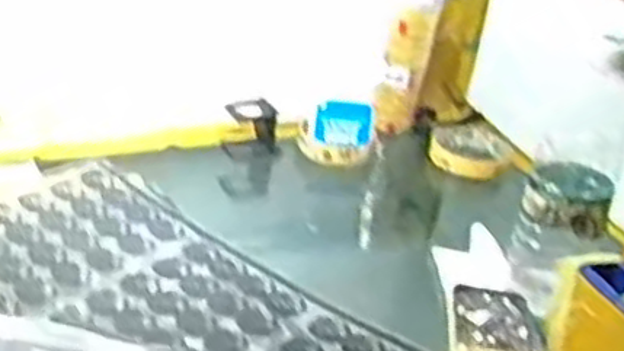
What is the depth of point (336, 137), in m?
0.902
